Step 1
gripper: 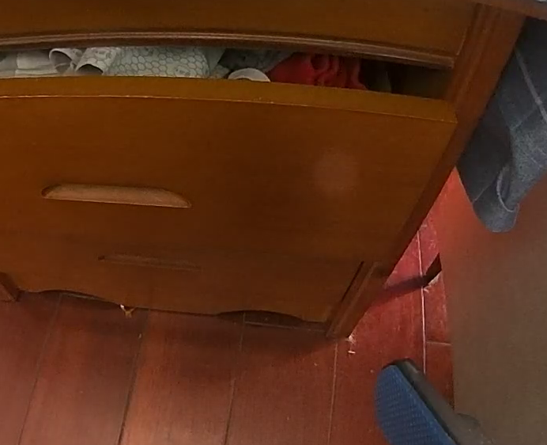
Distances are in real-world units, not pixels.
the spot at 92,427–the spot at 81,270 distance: 18.4 cm.
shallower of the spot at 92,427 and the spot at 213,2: The spot at 213,2.
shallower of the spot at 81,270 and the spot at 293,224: The spot at 293,224.
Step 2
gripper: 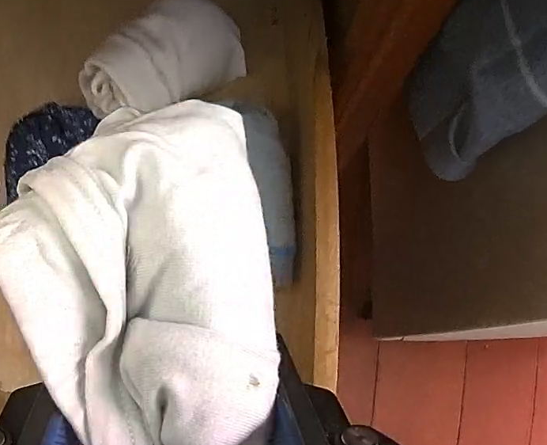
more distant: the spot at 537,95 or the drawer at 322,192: The drawer at 322,192.
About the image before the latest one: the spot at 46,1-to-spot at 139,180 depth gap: 8.4 cm.
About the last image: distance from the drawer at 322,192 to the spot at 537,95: 10.0 cm.
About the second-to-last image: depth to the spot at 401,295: 61.8 cm.
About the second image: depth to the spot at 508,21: 14.6 cm.
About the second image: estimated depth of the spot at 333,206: 20.8 cm.
